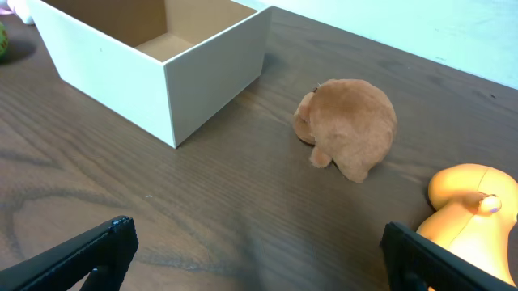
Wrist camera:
Question: To get to the brown plush toy at x=346, y=121, must the yellow toy at x=472, y=189 move right or left in the picture?
Answer: Left

Question: Relative to the photo, should the brown plush toy at x=346, y=121 be pushed down or up so it arrives at the yellow toy at x=472, y=189?
Answer: Down

